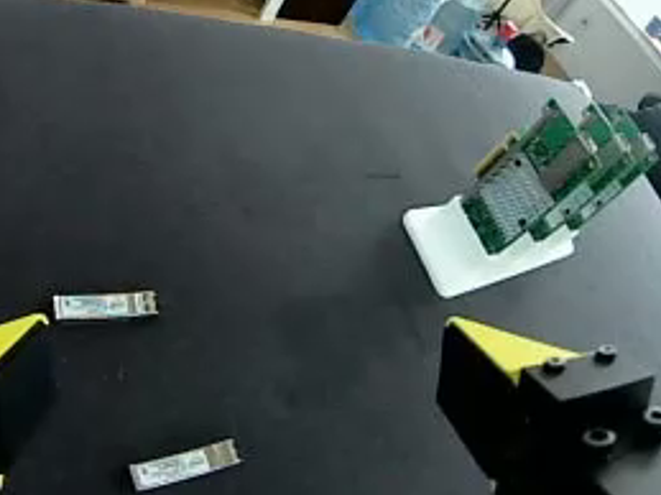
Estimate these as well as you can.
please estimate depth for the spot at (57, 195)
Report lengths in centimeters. 28.6 cm
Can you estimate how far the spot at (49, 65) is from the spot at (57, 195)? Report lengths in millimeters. 113 mm
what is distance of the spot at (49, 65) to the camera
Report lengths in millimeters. 326 mm
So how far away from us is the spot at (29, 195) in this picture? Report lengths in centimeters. 27.5 cm
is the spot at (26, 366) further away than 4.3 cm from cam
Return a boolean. true
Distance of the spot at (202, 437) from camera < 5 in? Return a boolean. false
